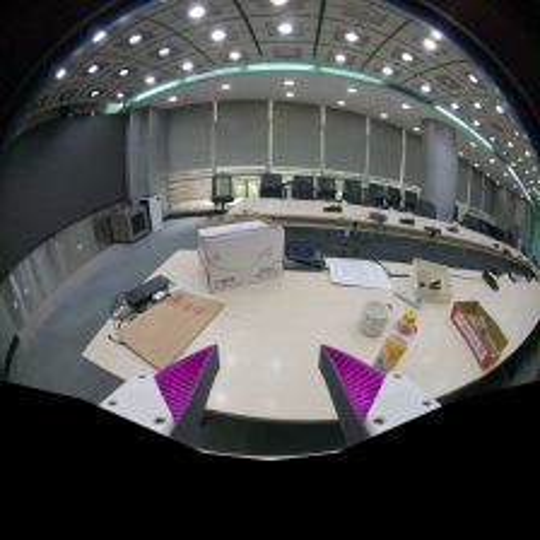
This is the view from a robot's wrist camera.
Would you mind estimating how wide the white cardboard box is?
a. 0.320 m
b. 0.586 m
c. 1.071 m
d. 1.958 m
a. 0.320 m
